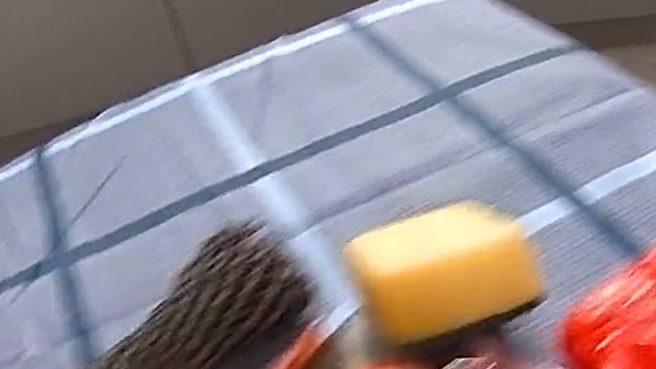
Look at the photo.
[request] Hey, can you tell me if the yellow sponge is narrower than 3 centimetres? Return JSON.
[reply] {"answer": false}
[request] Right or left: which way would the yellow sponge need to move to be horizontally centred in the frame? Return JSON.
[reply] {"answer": "left"}
